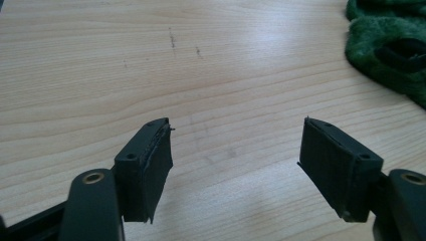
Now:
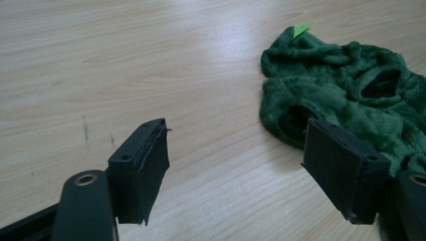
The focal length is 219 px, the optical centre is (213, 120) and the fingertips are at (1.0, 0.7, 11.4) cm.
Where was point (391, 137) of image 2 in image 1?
out of view
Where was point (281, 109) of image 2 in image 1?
[374, 46]
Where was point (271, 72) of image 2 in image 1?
[359, 16]
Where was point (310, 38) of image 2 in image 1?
out of view
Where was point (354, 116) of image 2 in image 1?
out of view
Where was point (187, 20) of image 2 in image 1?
out of view
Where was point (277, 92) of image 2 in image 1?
[369, 31]
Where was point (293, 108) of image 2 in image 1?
[393, 42]
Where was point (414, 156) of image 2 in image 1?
out of view
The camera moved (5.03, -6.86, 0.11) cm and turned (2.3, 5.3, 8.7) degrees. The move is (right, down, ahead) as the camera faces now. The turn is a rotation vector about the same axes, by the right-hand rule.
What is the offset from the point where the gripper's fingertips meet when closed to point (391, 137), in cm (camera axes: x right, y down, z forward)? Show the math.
In image 1: out of view, so can't triangulate
Depth by eye ≈ 18.6 cm
Right of the camera ≈ 15.3 cm
Down from the camera ≈ 1.4 cm
From the fingertips = (right, down, depth) − fingertips = (15.3, 1.4, 18.6) − (1.0, 0.7, 11.4) = (14.3, 0.7, 7.2) cm
Is that point where the fingertips would close? no
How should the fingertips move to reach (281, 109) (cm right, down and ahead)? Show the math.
In image 1: (374, 46)
Lens distortion: small
Corrected for the turn = (374, 46) rotated by (-2.3, -5.3, -8.7) degrees = (332, 39)
Parallax in y = 39 − 109 = -70 px
Pixels from centre = 39 − 120 = -81 px
Depth = (focal length × move down − pixels from centre × move ahead) / parallax = (219 × (-6.86) − (-81) × 0.11) / (-70) = (-1502.34 − (-8.91)) / (-70) = -1493.43 / (-70) = 21.3 cm
Right of the camera = (x − centre x) × depth / focal length = (281 − 213) × 21.3 / 219 = 6.6 cm
Down from the camera = (y − centre y) × depth / focal length = (109 − 120) × 21.3 / 219 = -1.1 cm
From the fingertips = (right, down, depth) − fingertips = (6.6, -1.1, 21.3) − (1.0, 0.7, 11.4) = (5.6, -1.8, 9.9) cm
Is that point where the fingertips would close? no
